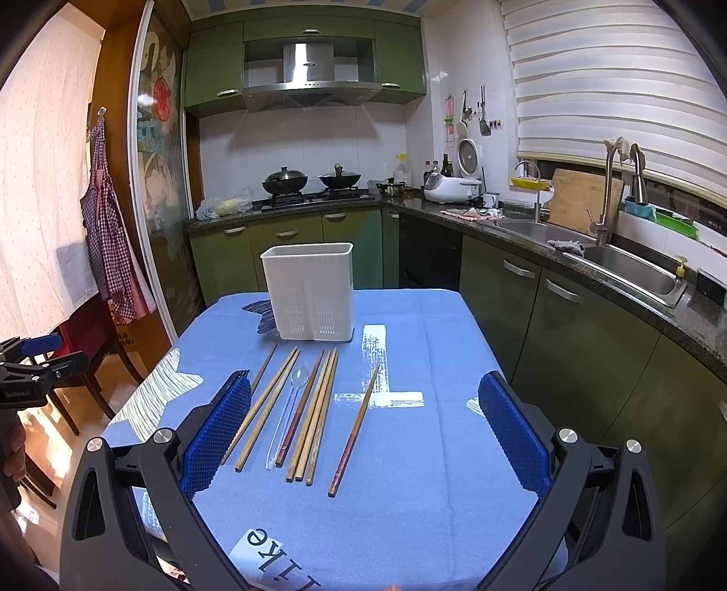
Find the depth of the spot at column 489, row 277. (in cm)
92.7 centimetres
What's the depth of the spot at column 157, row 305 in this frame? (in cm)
108.1 centimetres
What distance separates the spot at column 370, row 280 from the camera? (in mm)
2050 millimetres
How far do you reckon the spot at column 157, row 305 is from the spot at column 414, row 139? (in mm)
2208 millimetres
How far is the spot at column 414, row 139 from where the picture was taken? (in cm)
205.7 centimetres
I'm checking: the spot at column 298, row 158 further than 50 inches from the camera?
Yes
